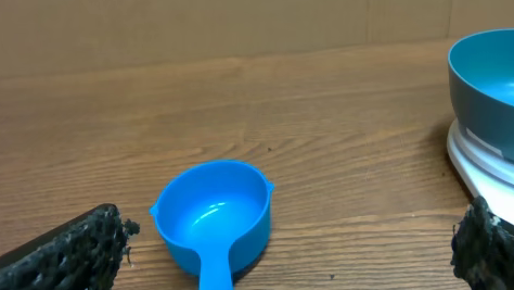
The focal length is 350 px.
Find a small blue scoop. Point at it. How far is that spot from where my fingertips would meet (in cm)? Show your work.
Where the fingertips would meet: at (294, 224), depth ≈ 9.5 cm
Small blue scoop: at (210, 211), depth ≈ 30.6 cm
Ahead = object depth - fingertip depth = 30.6 - 9.5 = 21.1 cm
Right of the fingertips ≈ -7.4 cm
Down from the fingertips ≈ 6.3 cm
Total distance = √(ahead² + right² + down²) = √(21.1² + (-7.4)² + 6.3²) = 23.2 cm
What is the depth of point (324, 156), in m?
0.368
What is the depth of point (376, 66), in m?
0.540
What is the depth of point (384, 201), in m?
0.312
